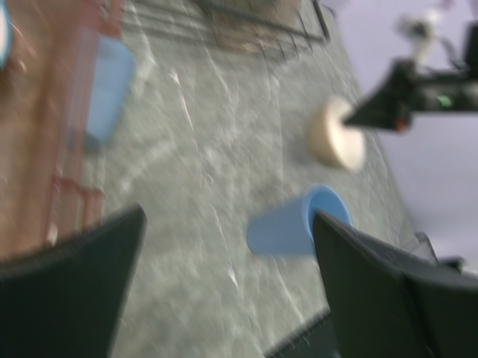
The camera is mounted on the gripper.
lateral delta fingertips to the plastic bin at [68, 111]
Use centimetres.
left by 9.8cm
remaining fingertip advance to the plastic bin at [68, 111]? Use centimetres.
6.1cm
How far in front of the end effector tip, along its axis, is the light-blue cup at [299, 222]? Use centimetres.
9.4cm
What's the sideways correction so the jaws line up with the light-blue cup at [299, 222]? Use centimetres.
right by 7.4cm
